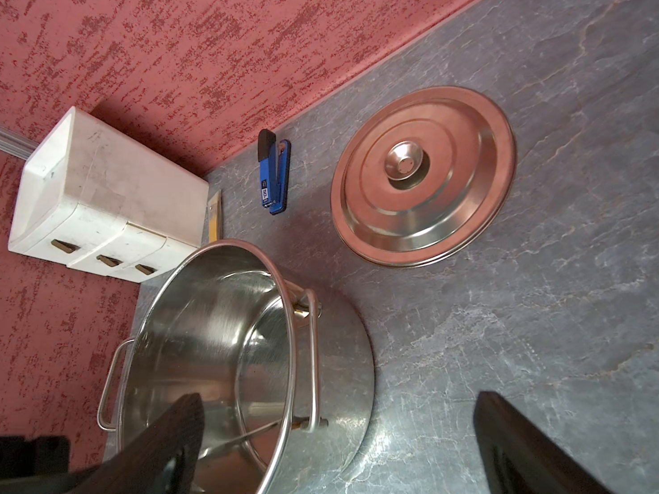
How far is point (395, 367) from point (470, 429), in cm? Roughly 9.3 cm.
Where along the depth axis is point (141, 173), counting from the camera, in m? 0.611 m or so.
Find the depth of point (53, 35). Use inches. Approximately 19.6 in.
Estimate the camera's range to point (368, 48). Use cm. Maybe 54.6 cm.
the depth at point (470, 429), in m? Close to 0.301 m.
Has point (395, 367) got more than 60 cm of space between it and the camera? No
